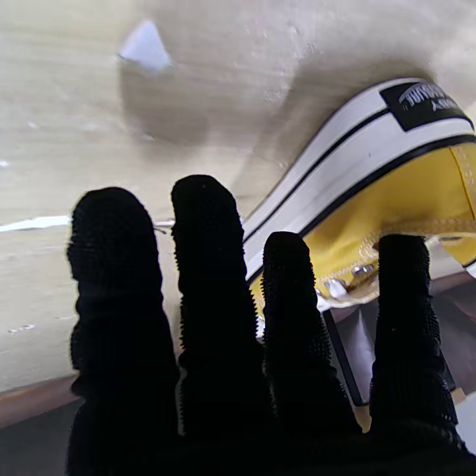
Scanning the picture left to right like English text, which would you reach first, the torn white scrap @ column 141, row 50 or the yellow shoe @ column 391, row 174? the torn white scrap
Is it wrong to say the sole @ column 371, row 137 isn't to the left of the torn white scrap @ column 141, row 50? no
